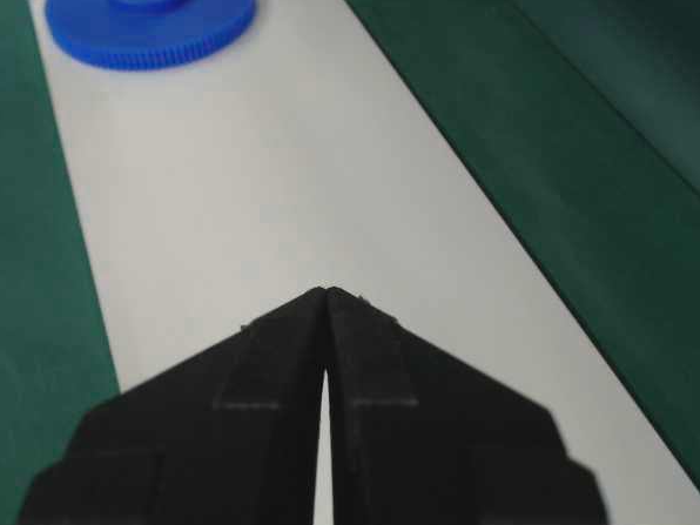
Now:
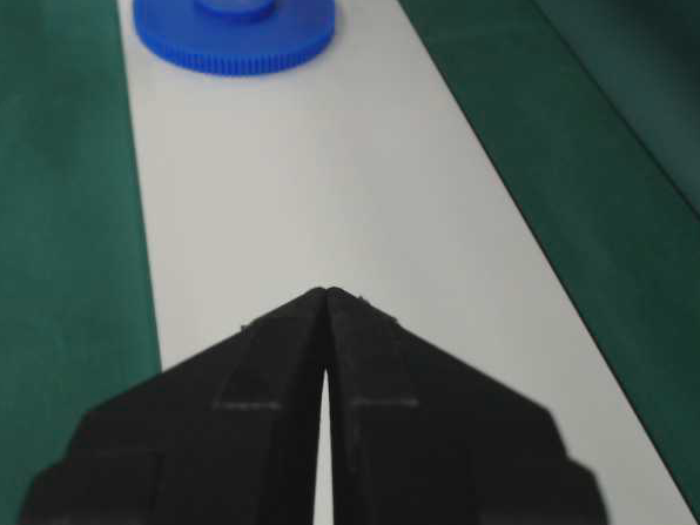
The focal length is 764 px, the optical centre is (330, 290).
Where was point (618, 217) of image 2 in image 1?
[567, 159]
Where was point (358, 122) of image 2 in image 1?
[292, 98]
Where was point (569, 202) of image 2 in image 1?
[515, 150]
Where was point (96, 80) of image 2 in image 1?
[18, 93]
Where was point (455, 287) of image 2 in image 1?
[407, 256]
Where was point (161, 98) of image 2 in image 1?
[86, 102]
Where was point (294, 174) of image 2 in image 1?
[231, 162]
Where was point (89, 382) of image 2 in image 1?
[46, 409]
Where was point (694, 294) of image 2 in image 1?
[652, 227]
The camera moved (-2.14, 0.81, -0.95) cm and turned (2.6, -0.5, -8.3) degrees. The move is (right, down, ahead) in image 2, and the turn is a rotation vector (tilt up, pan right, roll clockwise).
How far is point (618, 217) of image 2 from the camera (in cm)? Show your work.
Match in image 1: (567, 159)
Lens distortion: small
Without the rotation = (567, 159) rotated by (-2.6, 0.5, 8.3) degrees = (587, 230)
Disparity in x = 587 - 618 = -31 px
Pixels from centre = 587 - 330 = 257 px
Depth = (focal length * move right - pixels from centre * move ahead) / disparity = (764 * (-2.14) - 257 * (-0.95)) / (-31) = (-1634.96 - (-244.15)) / (-31) = -1390.81 / (-31) = 44.9 cm
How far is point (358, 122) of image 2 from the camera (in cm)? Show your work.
Match in image 1: (292, 98)
Lens distortion: small
Without the rotation = (292, 98) rotated by (-2.6, 0.5, 8.3) degrees = (324, 131)
Disparity in x = 324 - 358 = -34 px
Pixels from centre = 324 - 330 = -6 px
Depth = (focal length * move right - pixels from centre * move ahead) / disparity = (764 * (-2.14) - (-6) * (-0.95)) / (-34) = (-1634.96 - 5.7) / (-34) = -1640.66 / (-34) = 48.3 cm
